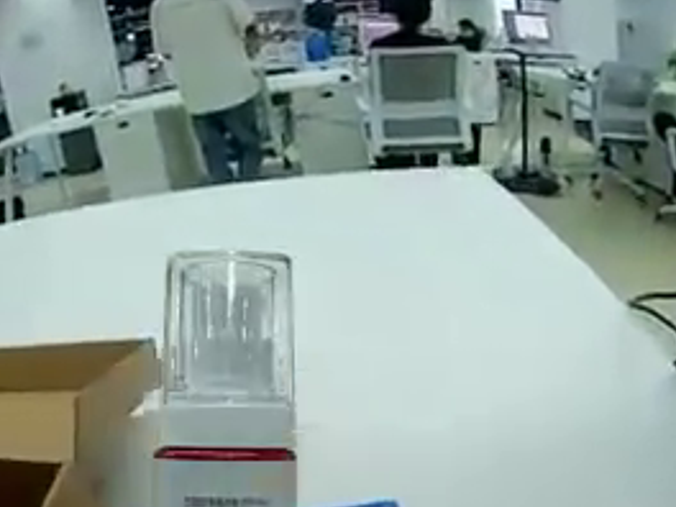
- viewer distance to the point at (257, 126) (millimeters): 2735
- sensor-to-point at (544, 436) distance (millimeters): 370
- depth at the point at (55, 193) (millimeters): 3906
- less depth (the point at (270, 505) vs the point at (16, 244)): point at (270, 505)
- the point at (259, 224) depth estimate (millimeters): 820
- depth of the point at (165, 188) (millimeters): 3094
